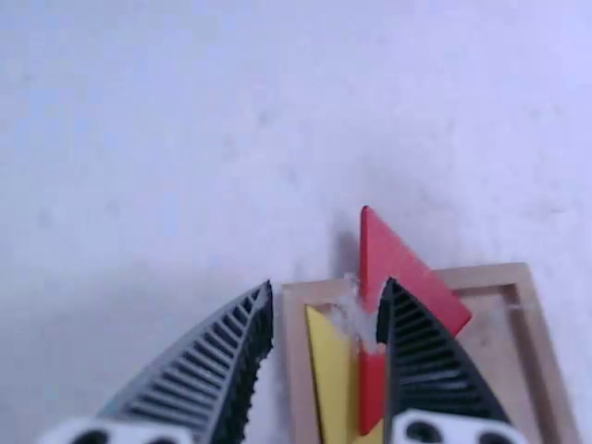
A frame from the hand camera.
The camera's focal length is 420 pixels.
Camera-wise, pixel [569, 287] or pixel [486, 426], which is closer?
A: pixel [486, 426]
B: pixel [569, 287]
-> A
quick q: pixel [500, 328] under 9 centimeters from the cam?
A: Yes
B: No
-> B
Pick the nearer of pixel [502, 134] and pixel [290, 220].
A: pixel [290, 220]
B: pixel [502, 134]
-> A
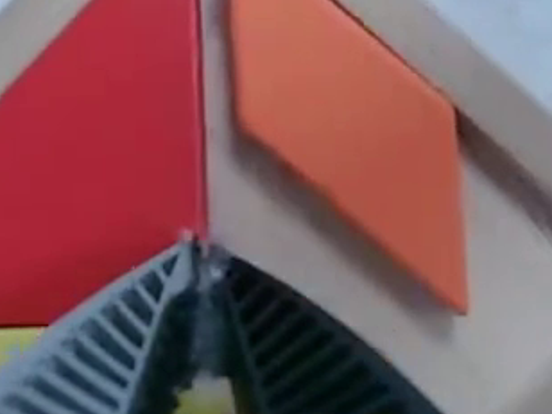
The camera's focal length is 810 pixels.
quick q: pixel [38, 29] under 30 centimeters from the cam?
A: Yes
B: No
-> A
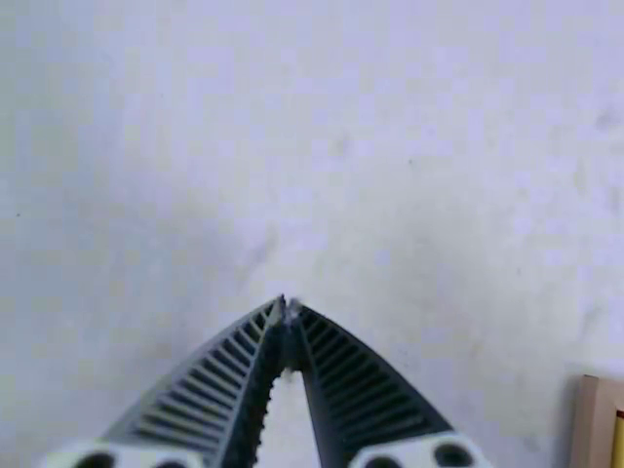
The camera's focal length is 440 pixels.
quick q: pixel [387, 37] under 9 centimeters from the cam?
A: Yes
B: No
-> B
